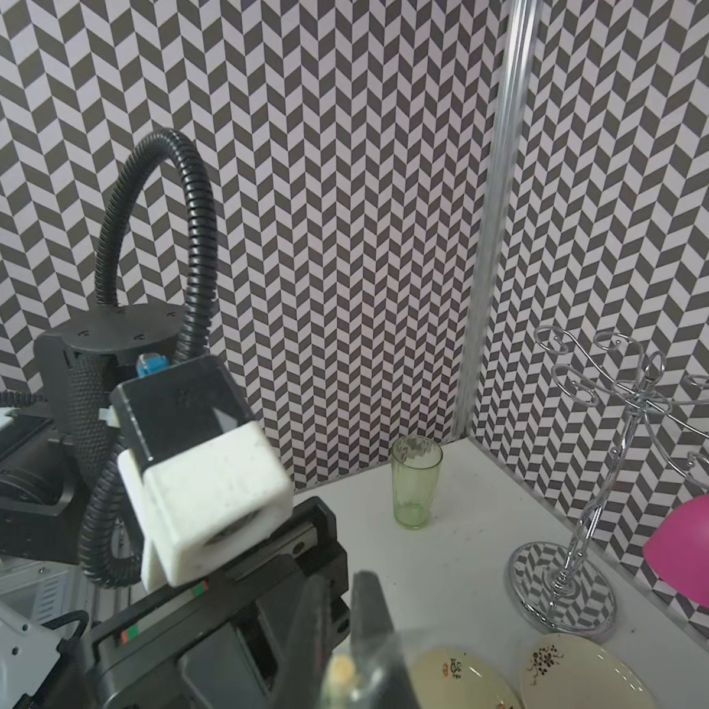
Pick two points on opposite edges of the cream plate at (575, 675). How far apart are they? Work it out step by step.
Actual span ≈ 14.4 cm
Edges: (522, 671), (632, 671)
Apparent span = 632 - 522 = 110 px
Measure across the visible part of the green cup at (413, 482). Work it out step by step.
Actual span ≈ 7.0 cm
Edges: (392, 482), (436, 482)
Apparent span = 436 - 392 = 44 px
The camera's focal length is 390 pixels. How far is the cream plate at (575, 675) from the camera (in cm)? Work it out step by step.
Distance = focal length * actual span / apparent span = 390 * 14.4 / 110 = 51.1 cm
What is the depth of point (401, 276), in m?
0.698
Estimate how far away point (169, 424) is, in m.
0.095
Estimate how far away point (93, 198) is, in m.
0.486
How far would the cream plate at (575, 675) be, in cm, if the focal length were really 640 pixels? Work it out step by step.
Distance = focal length * actual span / apparent span = 640 * 14.4 / 110 = 83.8 cm
